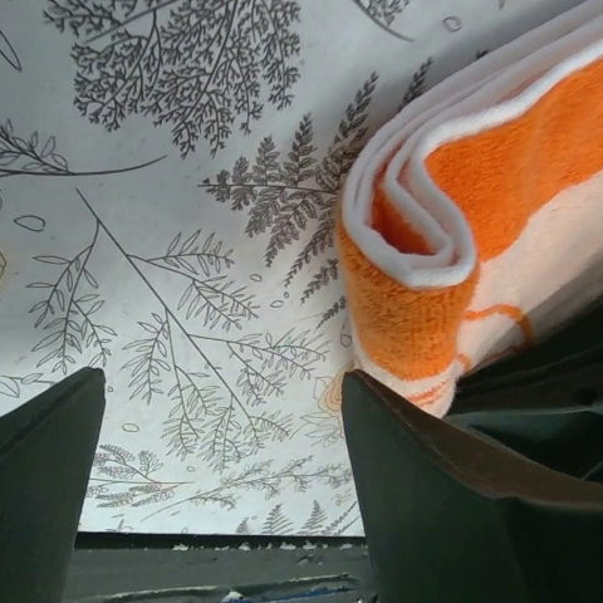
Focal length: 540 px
The left/right gap between the gripper fingers and the orange towel at x=519, y=181 measures 8.8 cm to the right.
The scene depth at the orange towel at x=519, y=181 is 15.9 cm.
